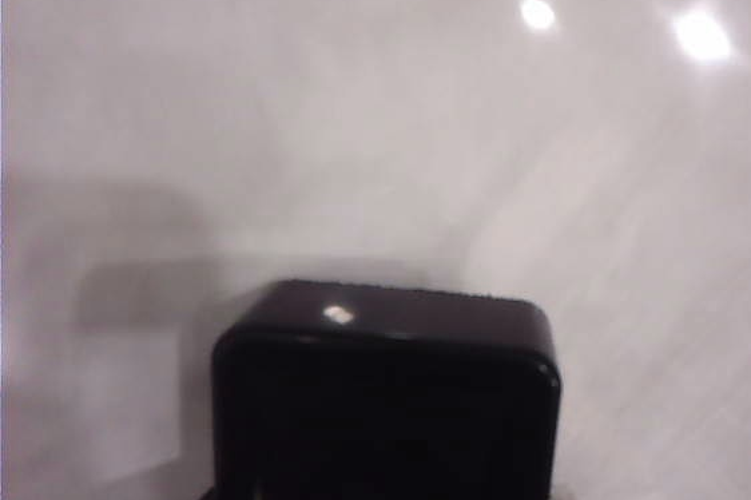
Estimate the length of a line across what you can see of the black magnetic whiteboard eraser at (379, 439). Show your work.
Actual size ≈ 5.3 cm
Edge pixels: (214, 439), (555, 439)
Size in the image = 555 - 214 = 341 px
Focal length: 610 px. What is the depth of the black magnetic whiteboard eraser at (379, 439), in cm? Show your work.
Distance = focal length × actual size / size in the image = 610 × 5.3 / 341 = 9.5 cm
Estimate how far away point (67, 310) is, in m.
0.110
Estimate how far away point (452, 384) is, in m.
0.096
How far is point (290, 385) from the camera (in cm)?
9.4
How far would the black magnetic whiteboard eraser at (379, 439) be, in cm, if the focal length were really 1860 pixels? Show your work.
Distance = focal length × actual size / size in the image = 1860 × 5.3 / 341 = 28.9 cm
